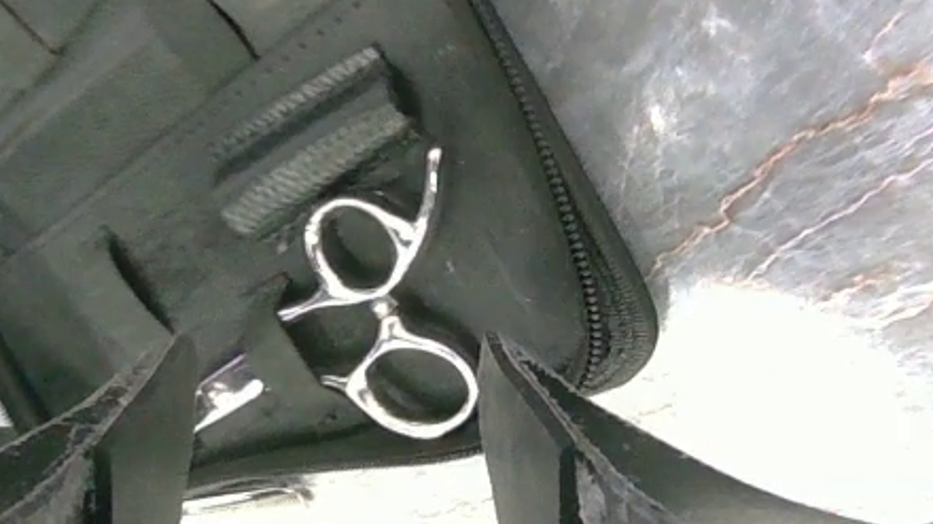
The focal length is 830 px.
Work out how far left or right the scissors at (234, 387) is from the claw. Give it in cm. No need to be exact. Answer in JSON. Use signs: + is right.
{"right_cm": -3}

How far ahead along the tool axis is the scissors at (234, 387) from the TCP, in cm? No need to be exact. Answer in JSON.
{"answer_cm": 3}

